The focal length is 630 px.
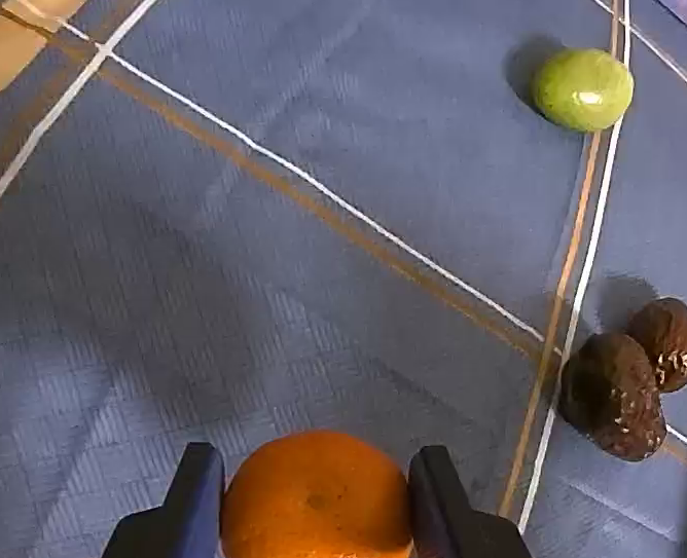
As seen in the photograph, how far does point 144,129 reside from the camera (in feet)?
0.631

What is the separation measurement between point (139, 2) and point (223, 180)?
0.080m

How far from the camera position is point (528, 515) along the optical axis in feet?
0.660

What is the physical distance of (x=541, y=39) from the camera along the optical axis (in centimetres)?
28.8

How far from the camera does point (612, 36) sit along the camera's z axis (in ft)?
1.045

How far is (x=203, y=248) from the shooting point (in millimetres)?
187

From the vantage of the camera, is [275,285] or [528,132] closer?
[275,285]

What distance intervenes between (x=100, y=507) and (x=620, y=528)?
0.617 ft

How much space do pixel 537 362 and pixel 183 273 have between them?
129 mm

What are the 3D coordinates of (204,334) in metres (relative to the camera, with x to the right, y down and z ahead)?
(-0.040, 0.016, 0.179)

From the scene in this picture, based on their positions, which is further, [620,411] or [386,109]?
[386,109]

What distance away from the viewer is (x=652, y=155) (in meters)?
0.294

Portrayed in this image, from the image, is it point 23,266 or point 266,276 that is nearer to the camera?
point 23,266

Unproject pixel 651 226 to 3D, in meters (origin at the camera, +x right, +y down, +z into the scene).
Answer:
(0.147, -0.025, 0.275)

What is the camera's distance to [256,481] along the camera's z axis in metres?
0.109

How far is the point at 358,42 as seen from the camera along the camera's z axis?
9.43 inches

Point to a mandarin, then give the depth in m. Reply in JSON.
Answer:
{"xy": [317, 523], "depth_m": 0.103}

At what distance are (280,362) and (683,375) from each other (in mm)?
159
